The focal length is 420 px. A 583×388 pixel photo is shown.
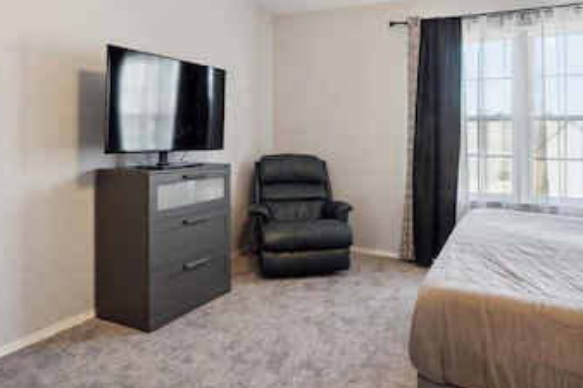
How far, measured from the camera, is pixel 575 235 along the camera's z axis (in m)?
2.33

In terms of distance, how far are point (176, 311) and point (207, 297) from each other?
30cm

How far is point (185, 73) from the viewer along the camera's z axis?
3.01 meters

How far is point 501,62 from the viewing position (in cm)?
356

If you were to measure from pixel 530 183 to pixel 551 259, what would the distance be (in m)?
1.98

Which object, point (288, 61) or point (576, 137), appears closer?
point (576, 137)

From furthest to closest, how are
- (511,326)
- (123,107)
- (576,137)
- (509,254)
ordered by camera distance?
(576,137), (123,107), (509,254), (511,326)

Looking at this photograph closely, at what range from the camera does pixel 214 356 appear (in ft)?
8.09

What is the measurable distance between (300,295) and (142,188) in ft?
4.65

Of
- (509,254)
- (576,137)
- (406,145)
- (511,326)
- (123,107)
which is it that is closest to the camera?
(511,326)

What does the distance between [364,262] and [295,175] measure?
107cm

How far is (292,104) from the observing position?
458 centimetres

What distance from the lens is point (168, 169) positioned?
276cm

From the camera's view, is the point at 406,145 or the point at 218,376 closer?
the point at 218,376

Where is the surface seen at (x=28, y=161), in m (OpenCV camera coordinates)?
(-1.52, -0.22, 2.50)

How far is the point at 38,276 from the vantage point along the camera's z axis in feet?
8.69

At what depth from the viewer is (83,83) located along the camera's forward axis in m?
2.72

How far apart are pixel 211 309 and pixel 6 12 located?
222 centimetres

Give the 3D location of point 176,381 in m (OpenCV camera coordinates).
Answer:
(-0.55, 0.88, 2.23)

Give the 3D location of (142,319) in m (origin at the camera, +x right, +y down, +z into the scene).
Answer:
(-0.91, 0.74, 2.77)

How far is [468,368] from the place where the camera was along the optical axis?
1.46 metres

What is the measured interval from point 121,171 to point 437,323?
2.09 metres

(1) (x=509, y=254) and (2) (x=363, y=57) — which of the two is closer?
(1) (x=509, y=254)
